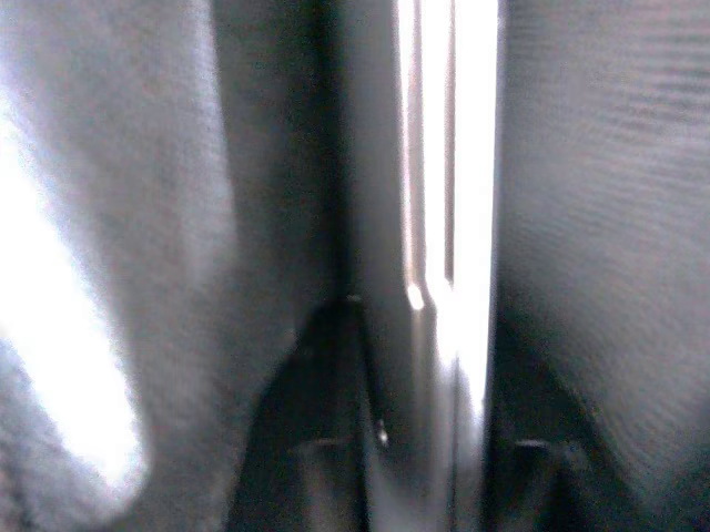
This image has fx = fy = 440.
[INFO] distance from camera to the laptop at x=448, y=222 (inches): 2.3
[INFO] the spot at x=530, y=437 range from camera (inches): 2.3
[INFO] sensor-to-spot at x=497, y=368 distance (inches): 2.6
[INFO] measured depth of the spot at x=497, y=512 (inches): 2.4
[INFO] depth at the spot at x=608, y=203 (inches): 2.6
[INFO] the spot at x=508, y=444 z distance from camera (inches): 2.3
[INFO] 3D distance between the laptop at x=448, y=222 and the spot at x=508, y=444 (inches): 1.2
